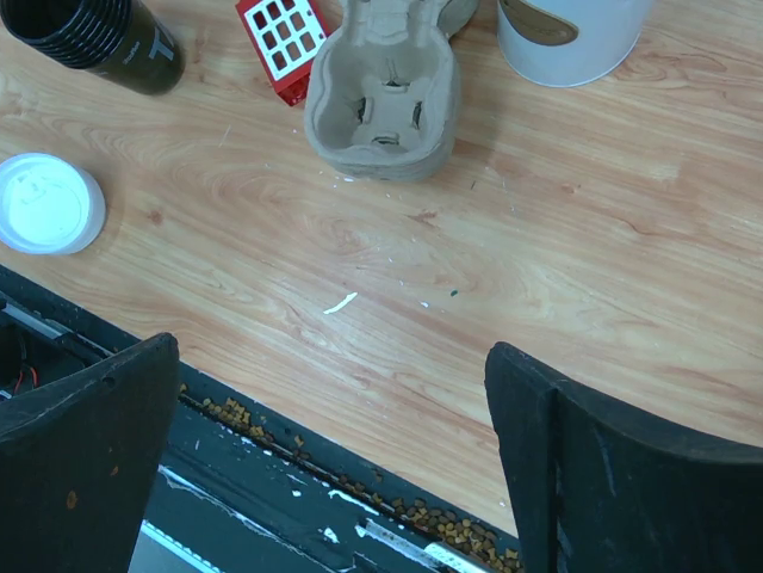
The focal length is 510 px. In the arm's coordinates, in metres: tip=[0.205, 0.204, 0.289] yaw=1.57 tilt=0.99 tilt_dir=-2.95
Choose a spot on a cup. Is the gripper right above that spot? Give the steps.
Cup: at (101, 36)
Where the gripper would land: (444, 333)
Gap right in the image ≈ -0.247 m
Gap up in the image ≈ 0.235 m
Image right, in the arm's axes = (cos(yaw), sin(yaw)) = (cos(1.57), sin(1.57)) = (0.001, 1.000)
Image up, in the arm's axes = (-sin(yaw), cos(yaw)) = (-1.000, 0.001)
Move = gap right × image right + gap up × image up = -0.247 × (0.001, 1.000) + 0.235 × (-1.000, 0.001) = (-0.235, -0.247) m
New position = tip + move = (0.205, 0.204) + (-0.235, -0.247) = (-0.030, -0.043) m
Length of the move = √((-0.235)² + (-0.247)²) = 0.341 m
Lined up (within 0.02 m)? 0.341 ≥ 0.02, so no
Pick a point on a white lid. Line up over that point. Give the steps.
White lid: at (42, 199)
Where the gripper would land: (444, 333)
Gap right in the image ≈ -0.366 m
Gap up in the image ≈ 0.127 m
Image right, in the arm's axes = (cos(yaw), sin(yaw)) = (cos(1.57), sin(1.57)) = (0.001, 1.000)
Image up, in the arm's axes = (-sin(yaw), cos(yaw)) = (-1.000, 0.001)
Move = gap right × image right + gap up × image up = -0.366 × (0.001, 1.000) + 0.127 × (-1.000, 0.001) = (-0.127, -0.366) m
New position = tip + move = (0.205, 0.204) + (-0.127, -0.366) = (0.078, -0.162) m
Length of the move = √((-0.127)² + (-0.366)²) = 0.387 m
Lined up already (within 0.02 m)? 0.387 ≥ 0.02, so no
